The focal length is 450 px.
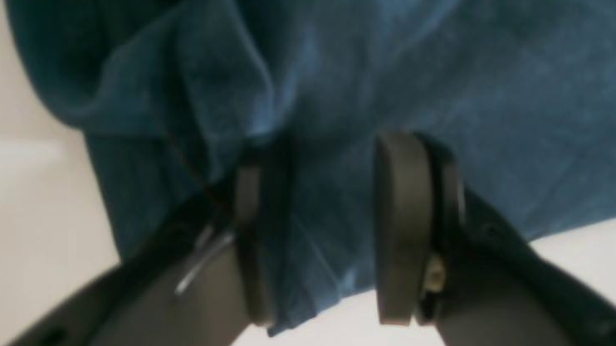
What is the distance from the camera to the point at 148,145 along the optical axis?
10.1 cm

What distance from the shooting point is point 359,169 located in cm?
11.2

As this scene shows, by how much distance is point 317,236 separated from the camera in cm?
11.3

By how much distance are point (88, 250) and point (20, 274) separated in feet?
0.057

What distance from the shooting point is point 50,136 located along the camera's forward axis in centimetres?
10.3

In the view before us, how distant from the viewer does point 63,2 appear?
0.091 metres

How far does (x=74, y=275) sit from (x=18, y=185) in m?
0.025

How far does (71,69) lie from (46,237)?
4.2 centimetres

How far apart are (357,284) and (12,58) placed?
9.1cm

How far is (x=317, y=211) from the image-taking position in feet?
0.368

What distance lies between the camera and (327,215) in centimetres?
11.3

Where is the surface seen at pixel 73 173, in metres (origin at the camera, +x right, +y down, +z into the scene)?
(-0.052, 0.000, 0.106)

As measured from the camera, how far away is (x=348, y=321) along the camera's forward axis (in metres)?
0.130

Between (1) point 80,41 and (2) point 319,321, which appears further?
(2) point 319,321

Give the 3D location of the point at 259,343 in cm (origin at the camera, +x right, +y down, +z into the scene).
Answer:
(-1.4, 4.9, 12.8)

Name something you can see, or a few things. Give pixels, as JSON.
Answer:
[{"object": "t-shirt", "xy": [466, 36]}]
